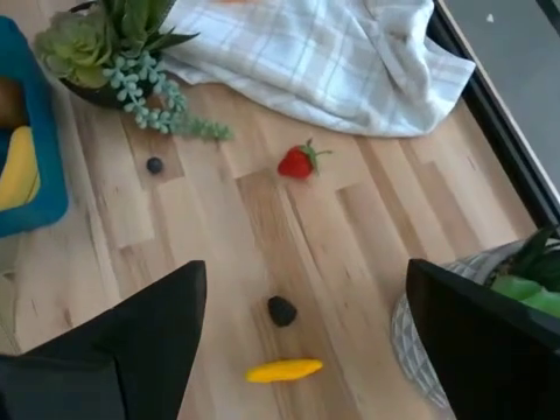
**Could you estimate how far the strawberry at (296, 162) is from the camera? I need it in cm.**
36.5 cm or so.

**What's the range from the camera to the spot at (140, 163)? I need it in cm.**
The camera is 37.3 cm from the spot at (140, 163).

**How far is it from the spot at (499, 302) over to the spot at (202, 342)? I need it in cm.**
Best guess: 29.4 cm.

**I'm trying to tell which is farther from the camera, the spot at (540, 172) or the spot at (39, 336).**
The spot at (540, 172), I'd say.

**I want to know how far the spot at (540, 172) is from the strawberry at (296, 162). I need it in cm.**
Best guess: 26.1 cm.

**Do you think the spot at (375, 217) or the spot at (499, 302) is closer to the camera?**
I'd say the spot at (499, 302).

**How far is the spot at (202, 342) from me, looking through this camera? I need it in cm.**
The depth is 33.0 cm.

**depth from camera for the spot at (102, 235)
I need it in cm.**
About 35.0 cm from the camera.

